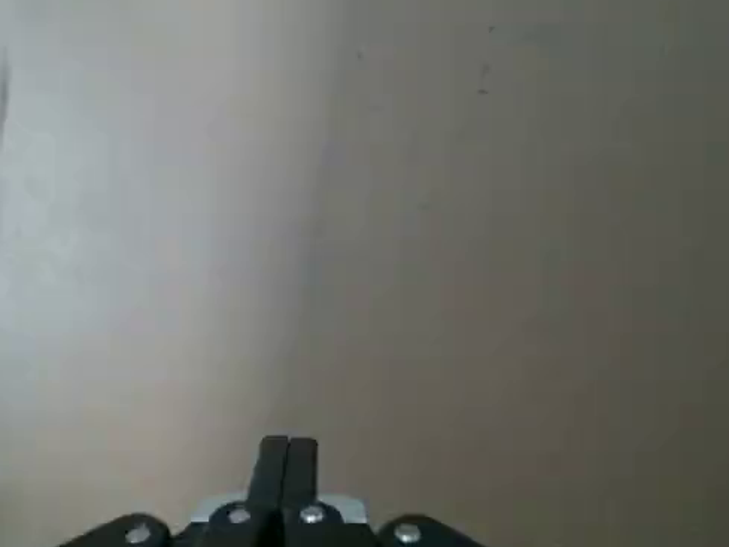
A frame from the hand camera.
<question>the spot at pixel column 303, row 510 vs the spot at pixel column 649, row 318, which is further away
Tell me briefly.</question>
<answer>The farther one is the spot at pixel column 649, row 318.</answer>
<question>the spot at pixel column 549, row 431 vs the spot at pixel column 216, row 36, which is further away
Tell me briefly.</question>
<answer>The farther one is the spot at pixel column 549, row 431.</answer>
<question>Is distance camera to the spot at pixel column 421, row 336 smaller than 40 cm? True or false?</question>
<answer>false</answer>
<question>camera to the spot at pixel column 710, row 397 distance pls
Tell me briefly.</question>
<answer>Depth: 60.9 cm.</answer>
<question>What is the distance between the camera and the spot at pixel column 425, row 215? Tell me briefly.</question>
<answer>I'd estimate 57.1 cm.</answer>
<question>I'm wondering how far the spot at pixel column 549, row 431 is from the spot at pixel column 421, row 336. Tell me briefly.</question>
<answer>My estimate is 17.1 cm.</answer>
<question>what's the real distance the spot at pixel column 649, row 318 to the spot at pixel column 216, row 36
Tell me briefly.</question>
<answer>I get 50.3 cm.</answer>
